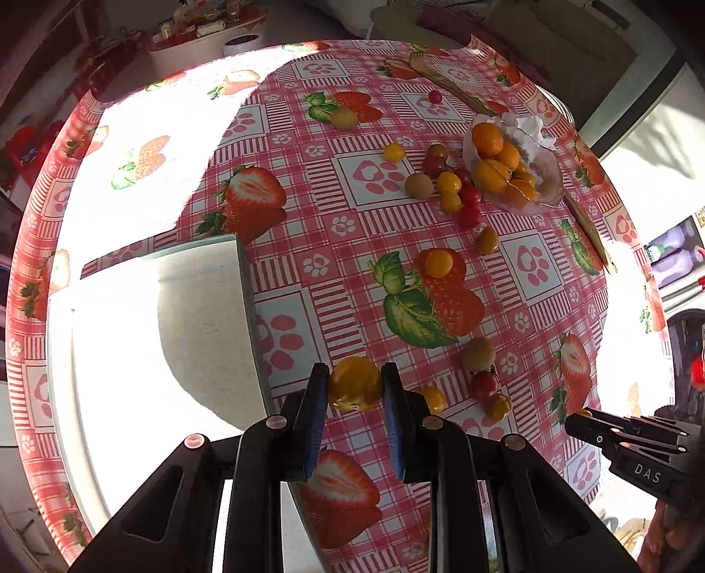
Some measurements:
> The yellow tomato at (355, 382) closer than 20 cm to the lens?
yep
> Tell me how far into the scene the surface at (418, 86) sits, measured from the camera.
~30.3 cm
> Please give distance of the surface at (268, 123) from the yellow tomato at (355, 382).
~28.1 cm
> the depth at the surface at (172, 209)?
~20.0 cm
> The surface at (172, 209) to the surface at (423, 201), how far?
~23.3 cm
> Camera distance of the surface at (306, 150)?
~23.5 cm
